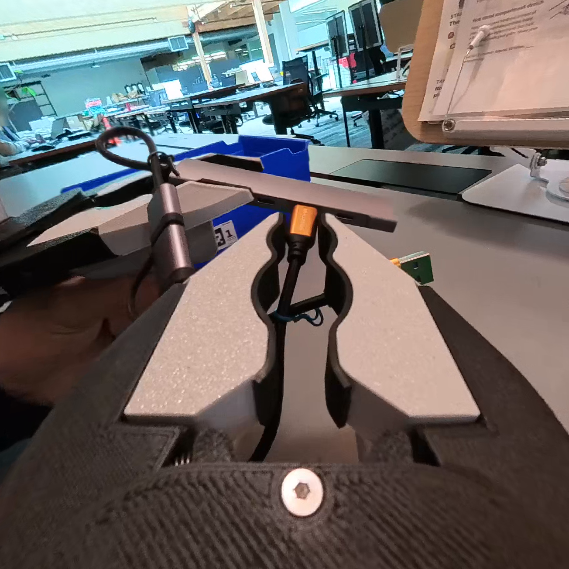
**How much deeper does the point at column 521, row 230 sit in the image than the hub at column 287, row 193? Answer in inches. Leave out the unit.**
7.0

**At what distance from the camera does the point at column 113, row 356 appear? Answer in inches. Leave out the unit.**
3.1

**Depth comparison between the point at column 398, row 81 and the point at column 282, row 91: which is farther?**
point at column 282, row 91

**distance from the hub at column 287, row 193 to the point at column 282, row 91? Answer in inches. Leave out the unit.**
136.8

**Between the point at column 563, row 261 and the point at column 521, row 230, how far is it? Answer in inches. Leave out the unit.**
2.5

